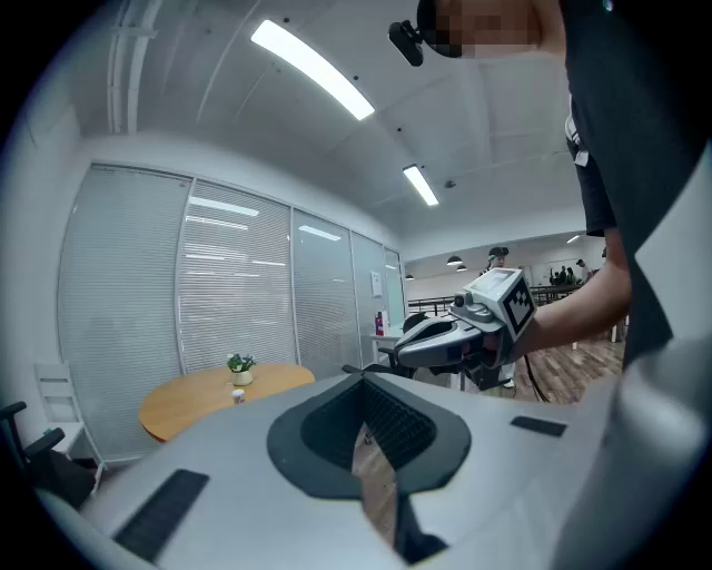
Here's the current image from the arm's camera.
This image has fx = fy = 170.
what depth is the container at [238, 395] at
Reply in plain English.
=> In this image, the depth of the container at [238, 395] is roughly 54.2 centimeters.
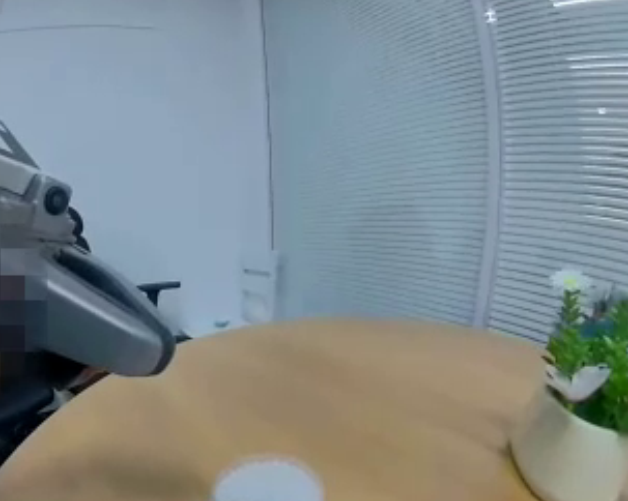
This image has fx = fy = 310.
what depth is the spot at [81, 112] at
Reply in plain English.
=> In this image, the depth of the spot at [81, 112] is roughly 136.2 centimeters.
